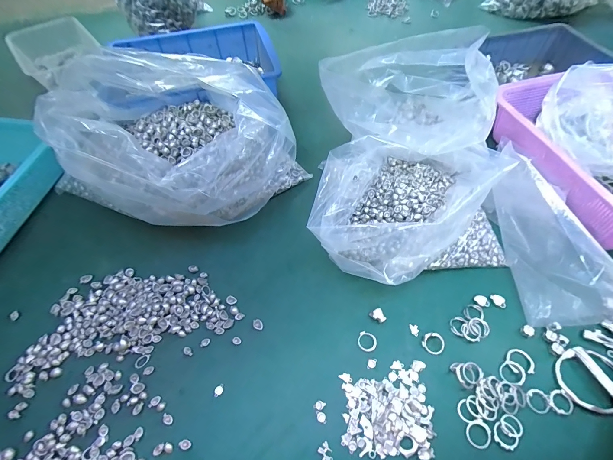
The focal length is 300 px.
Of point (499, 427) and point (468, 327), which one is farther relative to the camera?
point (468, 327)

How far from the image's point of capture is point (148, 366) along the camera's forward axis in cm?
33.3

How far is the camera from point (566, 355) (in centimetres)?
32.1

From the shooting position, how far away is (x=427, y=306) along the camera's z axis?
14.13 inches

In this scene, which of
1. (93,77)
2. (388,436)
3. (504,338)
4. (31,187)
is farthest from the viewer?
(31,187)

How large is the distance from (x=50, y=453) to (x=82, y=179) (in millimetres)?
313

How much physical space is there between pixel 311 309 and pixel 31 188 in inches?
18.49

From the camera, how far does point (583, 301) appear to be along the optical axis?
13.84 inches

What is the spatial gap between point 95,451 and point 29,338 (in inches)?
6.69

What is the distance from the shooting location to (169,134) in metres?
0.363

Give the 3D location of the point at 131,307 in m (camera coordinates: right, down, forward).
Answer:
(-0.213, 0.094, 0.368)

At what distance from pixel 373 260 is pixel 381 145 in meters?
0.156

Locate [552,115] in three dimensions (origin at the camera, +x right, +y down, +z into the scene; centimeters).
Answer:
(32.8, -15.4, 40.5)

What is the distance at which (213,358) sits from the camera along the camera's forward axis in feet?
1.110

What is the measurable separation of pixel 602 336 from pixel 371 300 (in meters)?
0.250

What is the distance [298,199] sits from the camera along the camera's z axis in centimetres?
46.3

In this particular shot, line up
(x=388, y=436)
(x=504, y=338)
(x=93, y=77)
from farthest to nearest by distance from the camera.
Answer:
(x=93, y=77) > (x=504, y=338) > (x=388, y=436)

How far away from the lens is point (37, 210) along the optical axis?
0.490 meters

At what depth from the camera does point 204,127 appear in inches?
15.83

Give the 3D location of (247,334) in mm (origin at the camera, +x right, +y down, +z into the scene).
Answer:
(-68, 121, 350)

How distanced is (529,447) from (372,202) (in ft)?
0.920

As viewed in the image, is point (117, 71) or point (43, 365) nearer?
point (43, 365)

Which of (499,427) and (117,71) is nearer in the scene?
(499,427)
